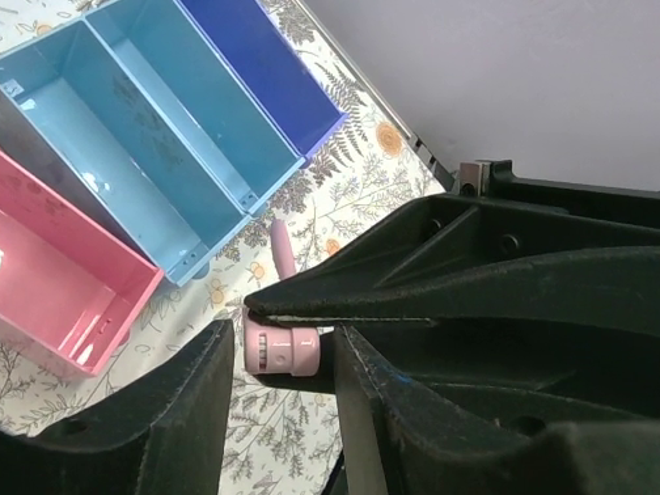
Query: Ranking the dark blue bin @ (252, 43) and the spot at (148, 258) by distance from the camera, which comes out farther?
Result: the dark blue bin @ (252, 43)
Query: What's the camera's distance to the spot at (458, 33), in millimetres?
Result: 578 millimetres
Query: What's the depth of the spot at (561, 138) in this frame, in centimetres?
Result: 62.0 centimetres
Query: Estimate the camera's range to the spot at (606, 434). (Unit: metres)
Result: 0.034 metres
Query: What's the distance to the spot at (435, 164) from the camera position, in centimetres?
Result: 68.1 centimetres
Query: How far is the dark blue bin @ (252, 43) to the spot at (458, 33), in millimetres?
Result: 254 millimetres
